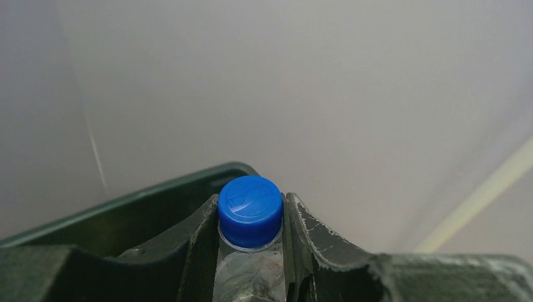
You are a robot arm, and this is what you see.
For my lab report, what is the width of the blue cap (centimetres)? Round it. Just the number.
3
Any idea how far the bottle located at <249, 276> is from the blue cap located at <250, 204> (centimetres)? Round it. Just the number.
4
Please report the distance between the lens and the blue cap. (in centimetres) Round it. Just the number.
12
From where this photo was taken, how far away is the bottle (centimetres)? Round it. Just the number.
14
